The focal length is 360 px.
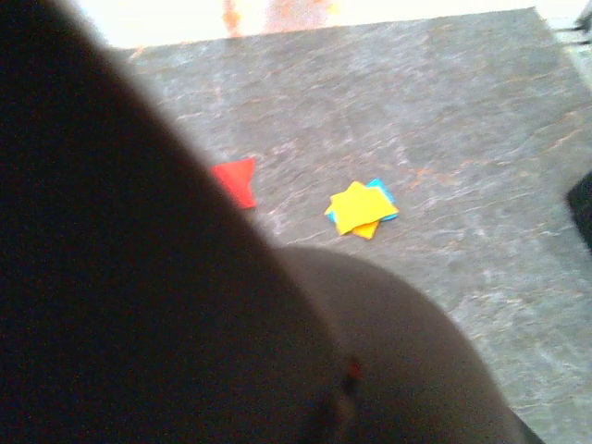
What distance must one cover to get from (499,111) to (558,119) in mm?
59

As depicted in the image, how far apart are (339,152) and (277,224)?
10.5 centimetres

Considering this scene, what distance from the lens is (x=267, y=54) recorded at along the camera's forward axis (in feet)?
1.572

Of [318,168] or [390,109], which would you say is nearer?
[318,168]

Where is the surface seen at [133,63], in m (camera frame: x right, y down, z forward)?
(-0.229, -0.215, 0.496)

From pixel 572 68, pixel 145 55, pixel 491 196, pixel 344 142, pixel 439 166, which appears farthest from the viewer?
pixel 145 55

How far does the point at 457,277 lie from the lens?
0.304 meters

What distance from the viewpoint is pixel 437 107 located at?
1.325 feet

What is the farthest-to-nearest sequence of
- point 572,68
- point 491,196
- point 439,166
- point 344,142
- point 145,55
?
point 145,55, point 572,68, point 344,142, point 439,166, point 491,196

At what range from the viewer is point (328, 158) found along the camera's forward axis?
380 millimetres

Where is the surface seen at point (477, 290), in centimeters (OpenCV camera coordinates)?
(14.7, 5.9, 29.7)

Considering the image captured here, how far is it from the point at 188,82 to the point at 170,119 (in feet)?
0.214

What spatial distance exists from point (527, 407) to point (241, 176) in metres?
0.310

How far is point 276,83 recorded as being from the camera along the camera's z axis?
1.468 ft

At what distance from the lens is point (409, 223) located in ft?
1.095

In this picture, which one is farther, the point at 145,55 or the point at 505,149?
the point at 145,55

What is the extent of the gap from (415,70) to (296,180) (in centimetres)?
21.4

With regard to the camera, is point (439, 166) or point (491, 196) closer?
point (491, 196)

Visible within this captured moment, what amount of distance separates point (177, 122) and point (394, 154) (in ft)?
0.834

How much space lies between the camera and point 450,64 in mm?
439

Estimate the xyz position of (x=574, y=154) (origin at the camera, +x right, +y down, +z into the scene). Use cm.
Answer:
(27.4, -6.5, 35.7)

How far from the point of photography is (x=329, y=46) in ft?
1.562

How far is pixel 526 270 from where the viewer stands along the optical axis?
302mm
